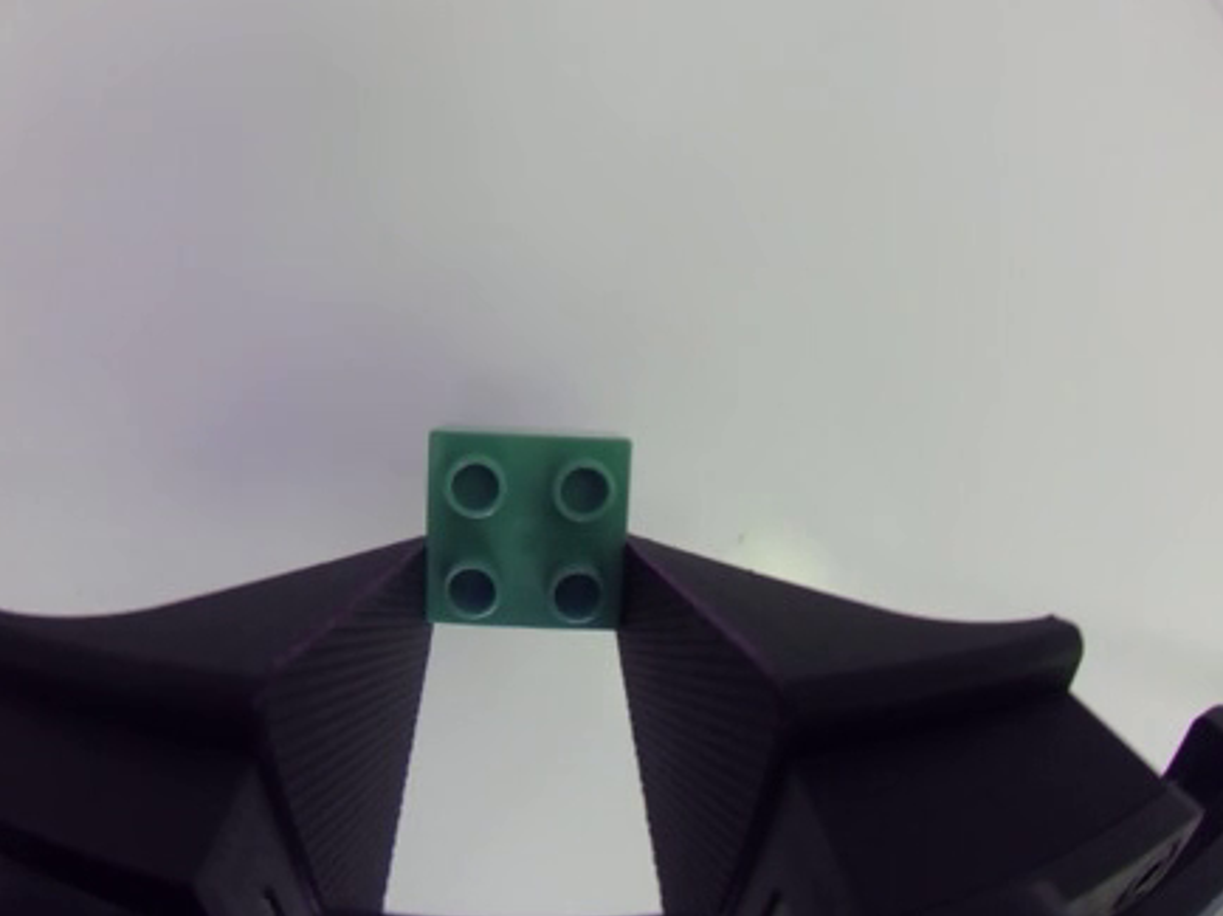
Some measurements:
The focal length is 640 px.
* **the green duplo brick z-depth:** 10 cm
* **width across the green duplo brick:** 3 cm
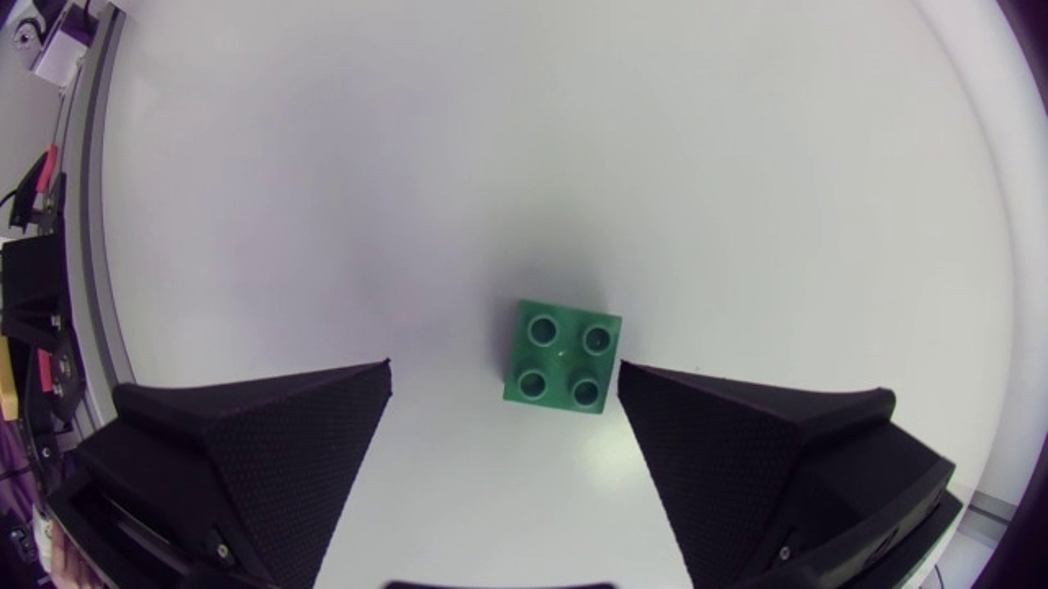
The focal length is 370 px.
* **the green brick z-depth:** 12 cm
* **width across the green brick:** 3 cm
